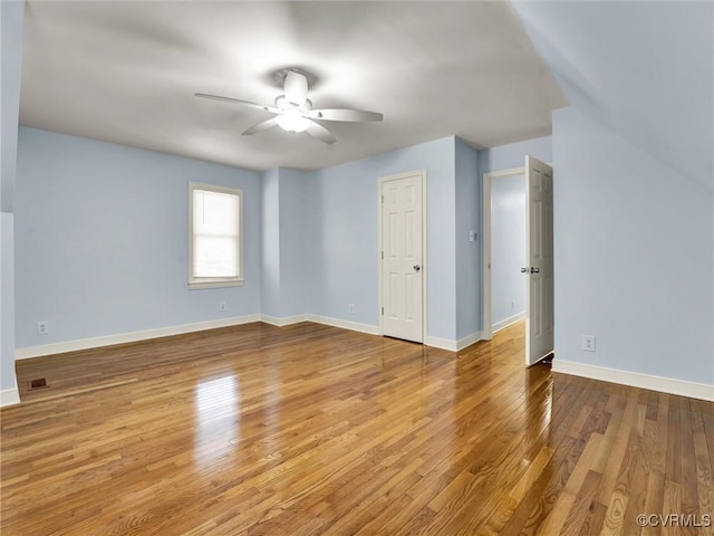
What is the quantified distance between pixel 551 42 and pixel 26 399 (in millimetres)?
4535

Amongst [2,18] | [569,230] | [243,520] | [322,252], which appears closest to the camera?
[243,520]

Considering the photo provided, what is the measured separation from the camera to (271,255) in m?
5.81

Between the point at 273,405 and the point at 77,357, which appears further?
the point at 77,357

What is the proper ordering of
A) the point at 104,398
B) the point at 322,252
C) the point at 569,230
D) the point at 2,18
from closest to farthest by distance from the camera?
1. the point at 2,18
2. the point at 104,398
3. the point at 569,230
4. the point at 322,252

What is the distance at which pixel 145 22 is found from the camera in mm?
2096

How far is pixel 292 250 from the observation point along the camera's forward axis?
5.83 meters

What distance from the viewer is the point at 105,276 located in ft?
14.4

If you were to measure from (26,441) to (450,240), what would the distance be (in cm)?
407

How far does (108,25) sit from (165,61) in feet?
1.38

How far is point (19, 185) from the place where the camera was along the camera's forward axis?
3830mm

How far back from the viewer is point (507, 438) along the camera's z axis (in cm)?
215

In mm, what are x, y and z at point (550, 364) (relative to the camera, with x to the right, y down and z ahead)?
(1999, 997, 3592)

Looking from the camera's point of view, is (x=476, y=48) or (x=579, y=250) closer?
(x=476, y=48)

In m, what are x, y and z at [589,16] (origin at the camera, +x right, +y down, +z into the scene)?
(0.93, -1.01, 1.39)

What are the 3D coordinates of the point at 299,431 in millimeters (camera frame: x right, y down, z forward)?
(-375, 1068, 2271)

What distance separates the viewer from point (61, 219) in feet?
13.4

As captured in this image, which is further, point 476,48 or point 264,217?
point 264,217

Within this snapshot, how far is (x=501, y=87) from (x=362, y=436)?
115 inches

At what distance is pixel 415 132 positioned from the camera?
13.1 feet

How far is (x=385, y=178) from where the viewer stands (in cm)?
487

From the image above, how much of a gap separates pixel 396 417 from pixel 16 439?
2443 mm

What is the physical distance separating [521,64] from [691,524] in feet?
9.15
